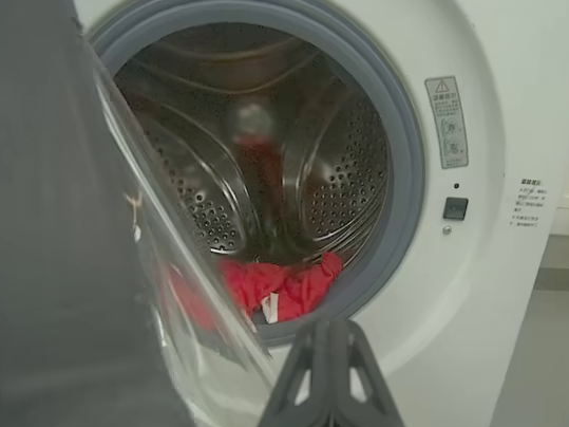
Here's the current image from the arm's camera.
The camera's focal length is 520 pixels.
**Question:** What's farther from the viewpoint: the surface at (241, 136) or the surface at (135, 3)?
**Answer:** The surface at (241, 136)

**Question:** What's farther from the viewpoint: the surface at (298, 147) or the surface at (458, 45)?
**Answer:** The surface at (298, 147)

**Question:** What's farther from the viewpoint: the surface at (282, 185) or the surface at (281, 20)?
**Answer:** The surface at (282, 185)

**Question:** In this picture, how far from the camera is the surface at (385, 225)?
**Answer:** 47.7cm

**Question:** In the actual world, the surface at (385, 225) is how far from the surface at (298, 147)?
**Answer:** 34.2cm

